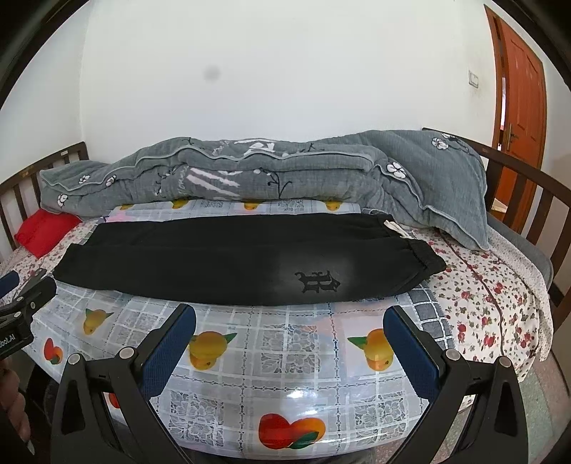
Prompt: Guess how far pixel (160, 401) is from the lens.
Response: 19.5 cm

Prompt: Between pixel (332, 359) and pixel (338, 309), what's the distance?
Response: 8.5 cm

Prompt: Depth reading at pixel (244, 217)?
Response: 57.5 cm

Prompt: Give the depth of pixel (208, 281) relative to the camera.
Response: 35.8 cm

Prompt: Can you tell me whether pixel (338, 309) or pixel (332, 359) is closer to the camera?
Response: Pixel (332, 359)

